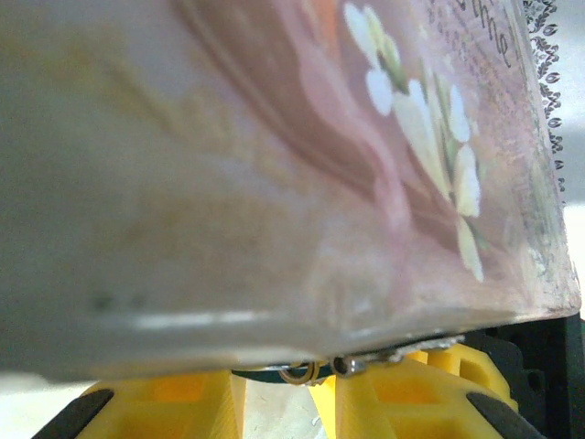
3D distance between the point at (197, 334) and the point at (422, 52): 3.0 inches.
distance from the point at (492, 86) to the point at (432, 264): 2.8 inches.
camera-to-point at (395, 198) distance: 2.8 inches.
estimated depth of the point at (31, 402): 4.0 inches.
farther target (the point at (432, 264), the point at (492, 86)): The point at (492, 86).
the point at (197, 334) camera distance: 1.9 inches.
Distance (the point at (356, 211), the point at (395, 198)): 0.4 inches.
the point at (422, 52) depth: 3.2 inches.
